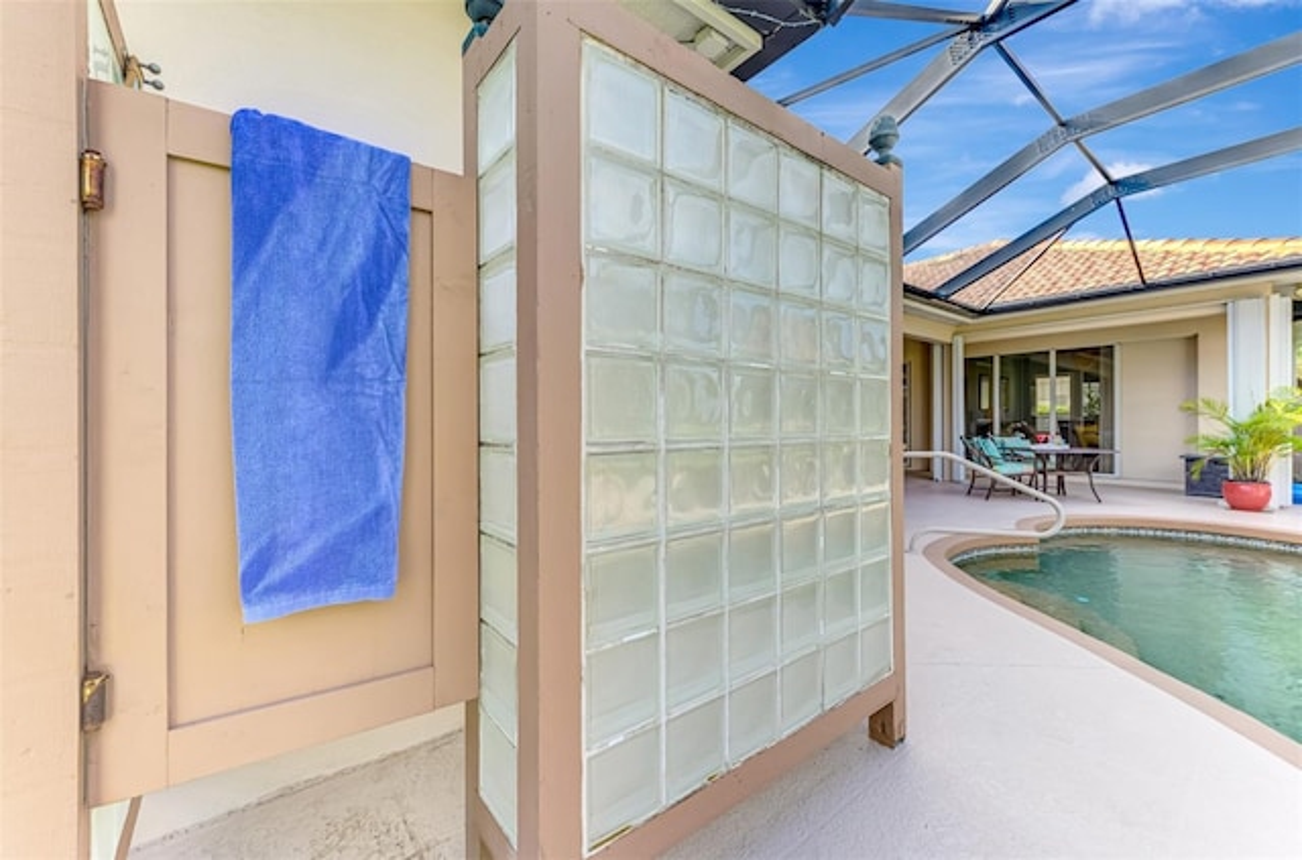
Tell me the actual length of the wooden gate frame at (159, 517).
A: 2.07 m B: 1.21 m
B
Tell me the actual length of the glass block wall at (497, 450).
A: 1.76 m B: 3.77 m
A
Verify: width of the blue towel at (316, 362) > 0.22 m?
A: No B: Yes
B
